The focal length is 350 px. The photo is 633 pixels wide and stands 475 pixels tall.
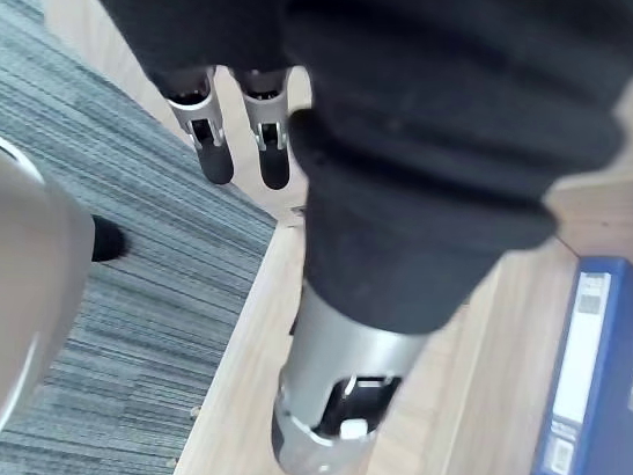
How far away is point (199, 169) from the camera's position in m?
0.606

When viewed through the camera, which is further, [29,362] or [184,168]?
[184,168]

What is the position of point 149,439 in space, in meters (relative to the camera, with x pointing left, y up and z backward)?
(0.268, -0.325, -0.551)

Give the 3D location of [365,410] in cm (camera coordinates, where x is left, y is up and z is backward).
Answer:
(-0.9, -3.1, -6.1)

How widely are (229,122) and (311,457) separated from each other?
1.344 feet

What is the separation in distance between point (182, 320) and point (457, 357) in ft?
1.497

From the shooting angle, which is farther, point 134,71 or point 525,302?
point 134,71

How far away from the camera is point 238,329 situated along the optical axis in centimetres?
60.8

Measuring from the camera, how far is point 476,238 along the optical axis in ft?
0.155

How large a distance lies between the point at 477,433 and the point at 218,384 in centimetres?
44.9

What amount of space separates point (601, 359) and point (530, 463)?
0.105 m

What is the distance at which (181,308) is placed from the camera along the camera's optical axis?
1.916ft

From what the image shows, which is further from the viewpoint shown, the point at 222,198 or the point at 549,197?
the point at 222,198

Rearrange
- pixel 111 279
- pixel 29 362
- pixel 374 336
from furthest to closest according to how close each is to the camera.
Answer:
pixel 111 279
pixel 29 362
pixel 374 336

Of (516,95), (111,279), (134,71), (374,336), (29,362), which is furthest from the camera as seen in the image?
(111,279)

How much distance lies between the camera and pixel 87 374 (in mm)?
510

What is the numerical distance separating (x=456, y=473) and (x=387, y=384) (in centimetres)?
23.7

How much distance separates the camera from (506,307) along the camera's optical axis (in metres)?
0.272

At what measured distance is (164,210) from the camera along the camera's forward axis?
57.5 centimetres

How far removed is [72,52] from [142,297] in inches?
14.74

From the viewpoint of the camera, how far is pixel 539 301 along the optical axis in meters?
0.295

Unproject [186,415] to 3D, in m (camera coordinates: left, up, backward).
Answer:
(0.219, -0.301, -0.583)

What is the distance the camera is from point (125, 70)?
45.0 cm
